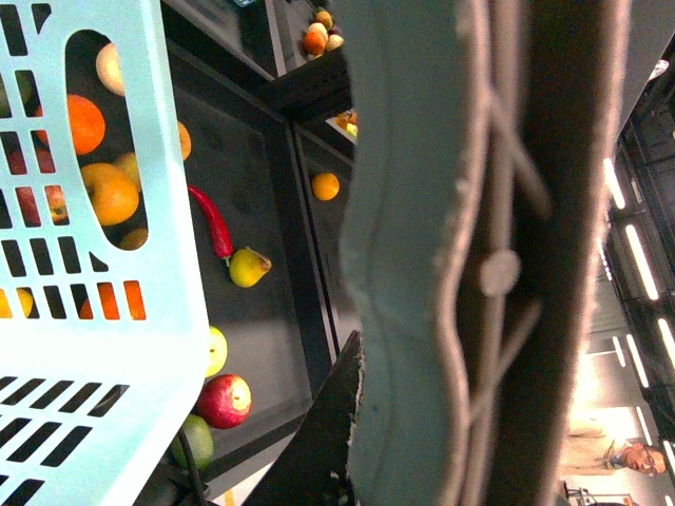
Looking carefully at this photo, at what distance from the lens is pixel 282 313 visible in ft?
2.962

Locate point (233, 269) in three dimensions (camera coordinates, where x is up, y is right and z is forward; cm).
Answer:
(-2.3, -19.1, 78.2)

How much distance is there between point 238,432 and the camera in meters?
0.720

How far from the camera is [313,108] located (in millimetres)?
1024

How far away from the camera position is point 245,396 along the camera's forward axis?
26.12 inches

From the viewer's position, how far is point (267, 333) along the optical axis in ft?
2.795

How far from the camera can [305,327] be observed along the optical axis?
937 mm

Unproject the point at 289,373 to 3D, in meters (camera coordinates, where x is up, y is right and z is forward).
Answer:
(-0.244, -0.098, 0.879)

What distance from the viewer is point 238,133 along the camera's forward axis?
0.925 metres

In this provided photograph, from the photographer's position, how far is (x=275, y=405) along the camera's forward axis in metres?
0.820

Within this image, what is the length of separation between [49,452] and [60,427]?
0.045ft

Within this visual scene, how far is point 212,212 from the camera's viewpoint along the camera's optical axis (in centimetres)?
76.6

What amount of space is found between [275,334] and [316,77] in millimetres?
570

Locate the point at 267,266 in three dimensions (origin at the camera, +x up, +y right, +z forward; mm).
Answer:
(-17, -129, 786)

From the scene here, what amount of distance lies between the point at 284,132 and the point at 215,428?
0.660m
